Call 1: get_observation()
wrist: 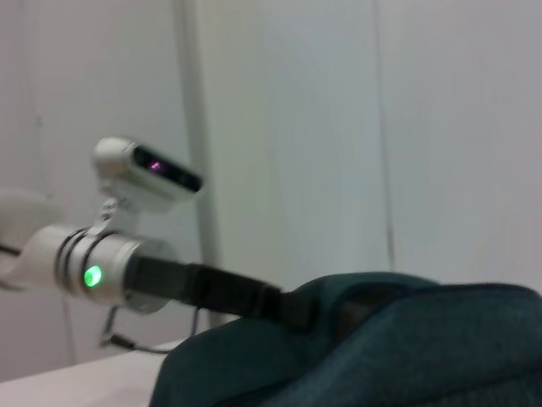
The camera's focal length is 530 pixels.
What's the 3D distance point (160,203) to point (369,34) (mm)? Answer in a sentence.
The distance is about 420 mm.
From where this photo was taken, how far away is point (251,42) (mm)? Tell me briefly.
Maybe 1019 mm.
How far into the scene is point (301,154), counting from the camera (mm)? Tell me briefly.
894 mm, roughly.
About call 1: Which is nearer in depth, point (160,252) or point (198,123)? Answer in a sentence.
I'd say point (160,252).
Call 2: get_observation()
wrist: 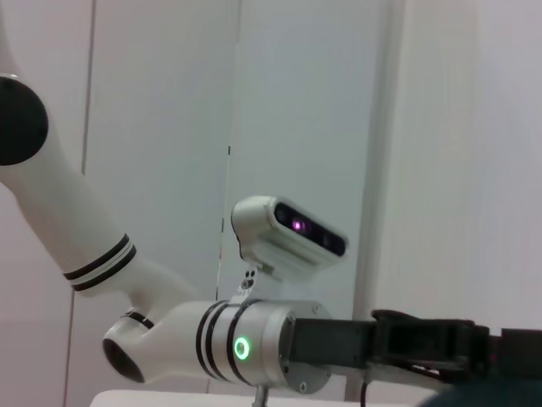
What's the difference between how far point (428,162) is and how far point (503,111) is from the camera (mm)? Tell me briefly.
Around 247 mm, I think.
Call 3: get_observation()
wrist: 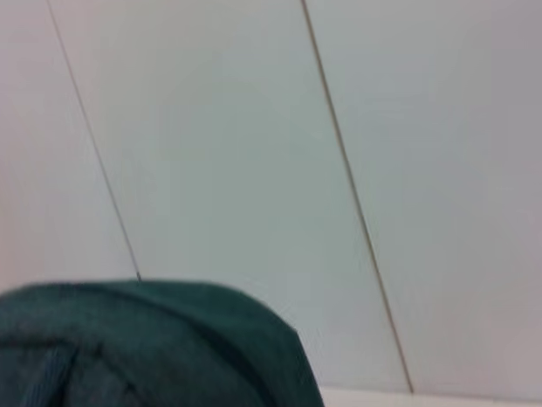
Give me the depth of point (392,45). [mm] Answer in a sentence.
It's 430 mm away.
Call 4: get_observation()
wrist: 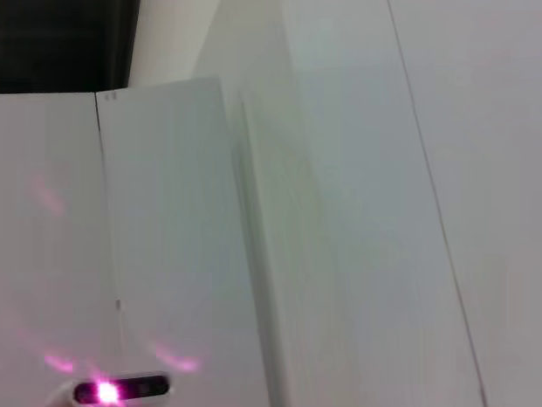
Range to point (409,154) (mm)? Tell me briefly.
Roughly 784 mm.
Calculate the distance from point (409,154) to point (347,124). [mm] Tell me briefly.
About 192 mm, straight-line.
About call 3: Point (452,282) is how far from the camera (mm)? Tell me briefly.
448 mm.
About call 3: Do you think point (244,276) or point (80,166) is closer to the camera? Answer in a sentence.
It's point (244,276).
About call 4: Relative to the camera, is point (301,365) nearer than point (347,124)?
nope
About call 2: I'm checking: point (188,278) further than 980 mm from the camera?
yep
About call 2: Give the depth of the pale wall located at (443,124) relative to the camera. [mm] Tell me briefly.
Roughly 1024 mm.
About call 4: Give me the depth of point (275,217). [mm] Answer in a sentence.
It's roughly 1338 mm from the lens.
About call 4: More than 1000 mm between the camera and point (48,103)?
yep
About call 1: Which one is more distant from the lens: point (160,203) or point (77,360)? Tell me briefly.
point (77,360)
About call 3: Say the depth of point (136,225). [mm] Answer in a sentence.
That's 696 mm.
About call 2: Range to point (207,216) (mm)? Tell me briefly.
Close to 1358 mm.
